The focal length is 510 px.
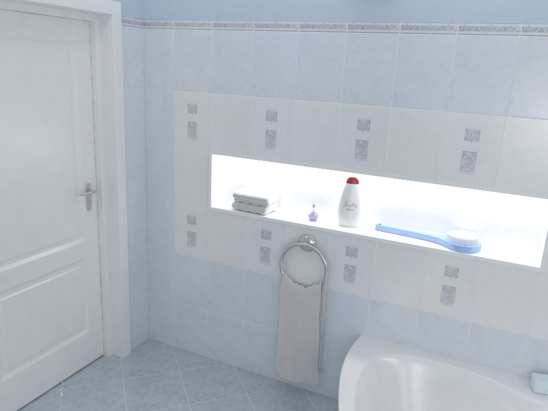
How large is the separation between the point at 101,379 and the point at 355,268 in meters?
1.63

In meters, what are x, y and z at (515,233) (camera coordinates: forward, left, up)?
(2.48, -1.19, -0.14)

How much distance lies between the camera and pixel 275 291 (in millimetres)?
2929

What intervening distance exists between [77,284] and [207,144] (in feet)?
3.63

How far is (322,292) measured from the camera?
278cm

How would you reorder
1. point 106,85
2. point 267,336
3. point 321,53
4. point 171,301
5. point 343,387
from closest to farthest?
1. point 343,387
2. point 321,53
3. point 106,85
4. point 267,336
5. point 171,301

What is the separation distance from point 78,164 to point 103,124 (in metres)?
0.27

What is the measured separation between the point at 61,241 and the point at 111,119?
73 centimetres

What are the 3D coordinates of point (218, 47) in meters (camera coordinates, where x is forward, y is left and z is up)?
(2.75, 0.30, 0.86)

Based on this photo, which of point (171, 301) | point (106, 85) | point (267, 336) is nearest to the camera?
point (106, 85)

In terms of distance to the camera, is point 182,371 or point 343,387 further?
point 182,371

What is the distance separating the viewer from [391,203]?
2.72 meters

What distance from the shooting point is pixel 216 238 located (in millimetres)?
3028

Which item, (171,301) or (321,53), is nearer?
(321,53)

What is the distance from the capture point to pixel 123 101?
9.36ft

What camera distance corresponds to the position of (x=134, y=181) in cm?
307

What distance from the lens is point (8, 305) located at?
2.53 m

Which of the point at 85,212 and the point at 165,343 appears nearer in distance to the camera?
the point at 85,212

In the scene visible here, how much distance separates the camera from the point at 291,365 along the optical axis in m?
2.88

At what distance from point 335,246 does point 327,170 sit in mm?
439

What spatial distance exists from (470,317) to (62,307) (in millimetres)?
2191

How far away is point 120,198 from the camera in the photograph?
295 centimetres

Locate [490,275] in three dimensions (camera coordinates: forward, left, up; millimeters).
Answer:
(2387, -1025, -333)
